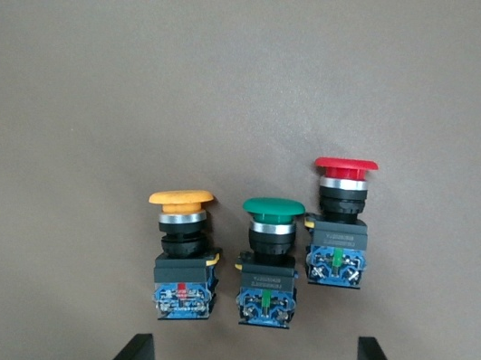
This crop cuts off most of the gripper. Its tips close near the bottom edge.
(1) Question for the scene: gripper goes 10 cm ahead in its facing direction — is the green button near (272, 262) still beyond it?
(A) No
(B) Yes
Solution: A
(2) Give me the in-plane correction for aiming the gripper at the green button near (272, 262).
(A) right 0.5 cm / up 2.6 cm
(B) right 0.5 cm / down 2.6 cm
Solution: A
